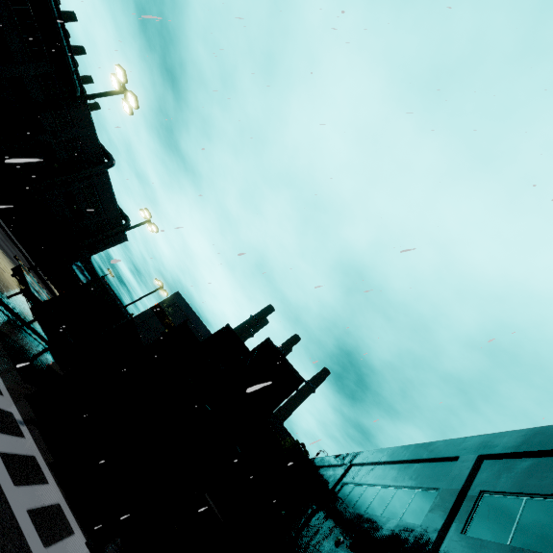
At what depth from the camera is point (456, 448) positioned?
1177 cm

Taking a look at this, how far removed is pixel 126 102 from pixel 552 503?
79.3 feet

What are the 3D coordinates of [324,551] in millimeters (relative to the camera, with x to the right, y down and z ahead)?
(2199, 12287, 13623)

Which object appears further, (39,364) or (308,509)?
(308,509)

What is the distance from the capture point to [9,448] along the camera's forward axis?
24.5 feet

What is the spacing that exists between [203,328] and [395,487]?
24.3 m

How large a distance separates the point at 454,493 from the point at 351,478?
9632 millimetres

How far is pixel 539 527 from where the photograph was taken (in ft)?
23.4

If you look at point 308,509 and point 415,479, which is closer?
point 415,479

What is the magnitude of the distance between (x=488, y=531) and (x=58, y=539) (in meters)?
10.7

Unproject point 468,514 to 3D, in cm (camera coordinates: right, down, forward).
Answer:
(579, 712, 895)

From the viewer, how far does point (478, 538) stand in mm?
8029

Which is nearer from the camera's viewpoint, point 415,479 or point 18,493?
point 18,493

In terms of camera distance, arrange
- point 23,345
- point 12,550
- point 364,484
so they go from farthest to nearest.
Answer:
point 364,484 → point 23,345 → point 12,550

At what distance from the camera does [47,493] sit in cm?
782

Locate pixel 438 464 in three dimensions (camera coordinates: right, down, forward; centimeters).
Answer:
(666, 768, 1230)

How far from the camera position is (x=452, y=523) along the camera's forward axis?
913cm

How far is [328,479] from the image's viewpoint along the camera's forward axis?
20954 millimetres

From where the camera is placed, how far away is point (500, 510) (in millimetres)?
8360

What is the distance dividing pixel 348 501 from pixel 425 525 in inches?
302

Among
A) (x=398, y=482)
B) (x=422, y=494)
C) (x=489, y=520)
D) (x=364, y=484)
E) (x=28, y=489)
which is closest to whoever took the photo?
(x=28, y=489)

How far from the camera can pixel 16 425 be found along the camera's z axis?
8.64 meters

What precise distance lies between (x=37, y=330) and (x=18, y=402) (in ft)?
32.1
